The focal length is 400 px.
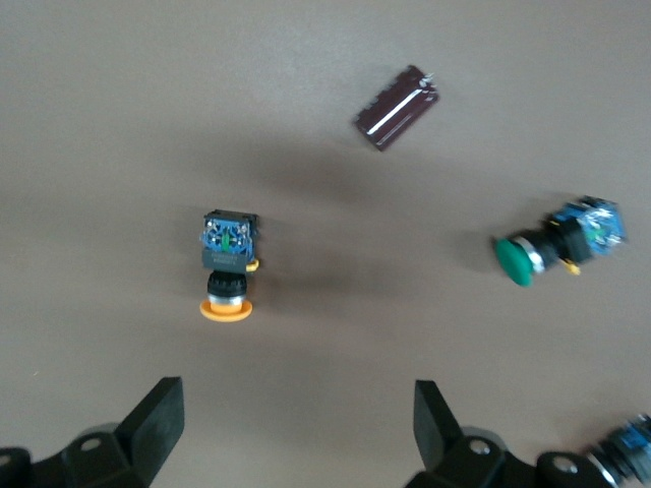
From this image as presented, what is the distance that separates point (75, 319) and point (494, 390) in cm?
36.6

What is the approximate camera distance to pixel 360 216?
29.6 centimetres

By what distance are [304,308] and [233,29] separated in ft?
0.685

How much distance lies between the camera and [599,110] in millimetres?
268

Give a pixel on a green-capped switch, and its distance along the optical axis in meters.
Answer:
(555, 244), 0.277 meters

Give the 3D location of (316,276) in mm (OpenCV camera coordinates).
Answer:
(-9, 24, 313)

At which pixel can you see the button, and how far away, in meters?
[227, 271], 0.291 meters

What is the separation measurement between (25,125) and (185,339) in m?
0.199

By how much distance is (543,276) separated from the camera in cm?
30.7

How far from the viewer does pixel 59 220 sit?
303 mm

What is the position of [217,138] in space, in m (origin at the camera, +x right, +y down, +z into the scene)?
(-0.079, -0.076, 0.281)

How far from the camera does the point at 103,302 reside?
32.5 centimetres

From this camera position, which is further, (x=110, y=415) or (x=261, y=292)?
(x=110, y=415)

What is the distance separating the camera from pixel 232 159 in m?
0.285

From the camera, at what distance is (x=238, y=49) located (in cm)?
26.1

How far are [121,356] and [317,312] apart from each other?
0.178 m

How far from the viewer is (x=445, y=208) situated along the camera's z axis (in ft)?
0.959

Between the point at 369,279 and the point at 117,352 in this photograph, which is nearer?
the point at 369,279

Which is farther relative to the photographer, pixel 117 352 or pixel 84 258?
pixel 117 352
